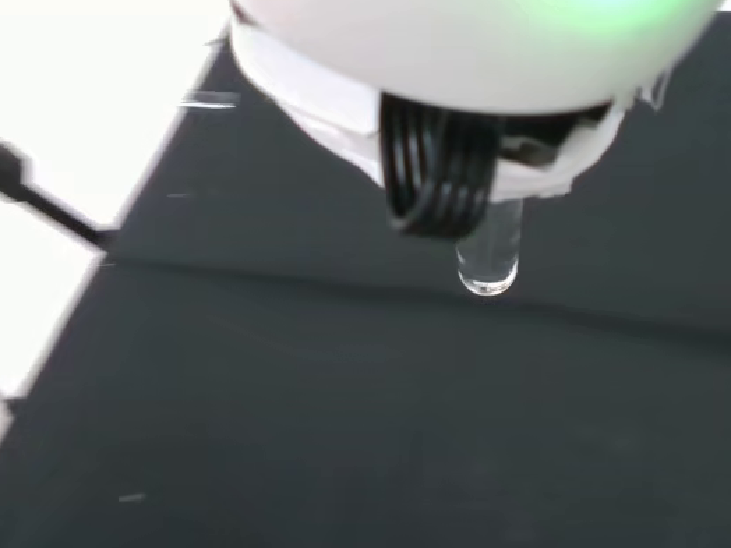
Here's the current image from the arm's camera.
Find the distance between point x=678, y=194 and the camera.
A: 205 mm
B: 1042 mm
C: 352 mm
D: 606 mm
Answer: D
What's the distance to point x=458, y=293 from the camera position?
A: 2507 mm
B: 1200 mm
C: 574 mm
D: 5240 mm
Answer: C
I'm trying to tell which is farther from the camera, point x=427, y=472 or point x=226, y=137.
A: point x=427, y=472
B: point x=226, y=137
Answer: B
